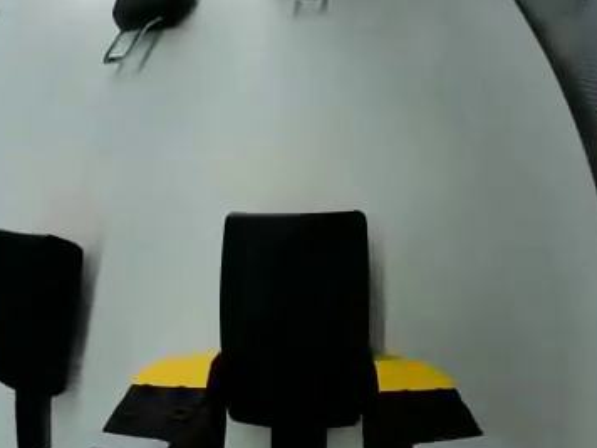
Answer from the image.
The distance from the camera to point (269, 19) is 19.2 centimetres.
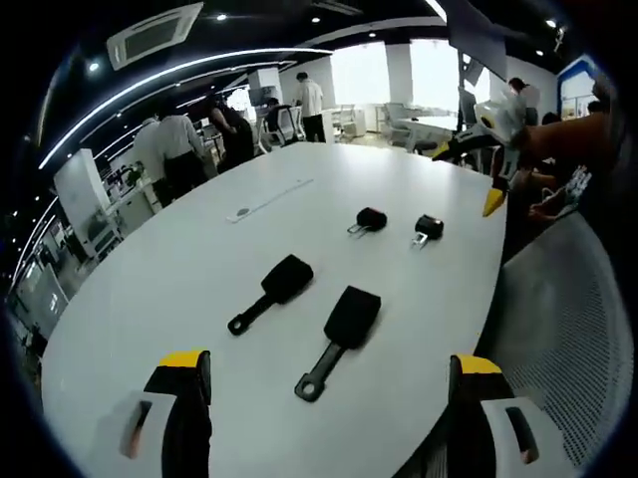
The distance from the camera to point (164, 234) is 51.4 centimetres.
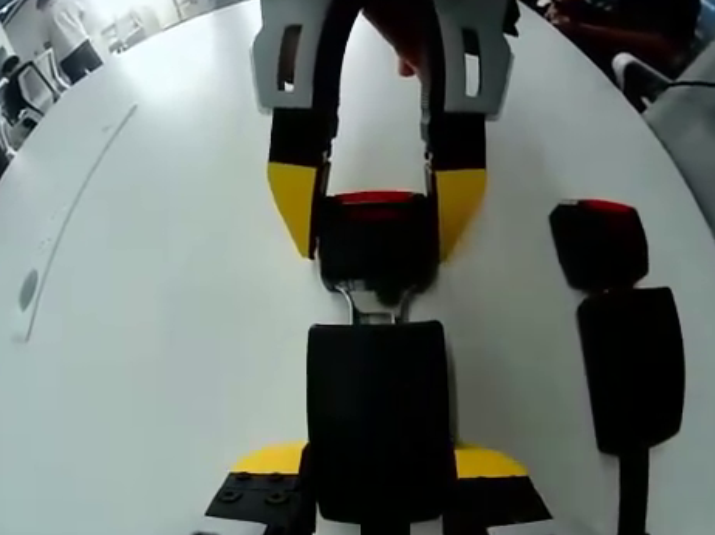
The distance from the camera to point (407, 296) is 14.5 centimetres.
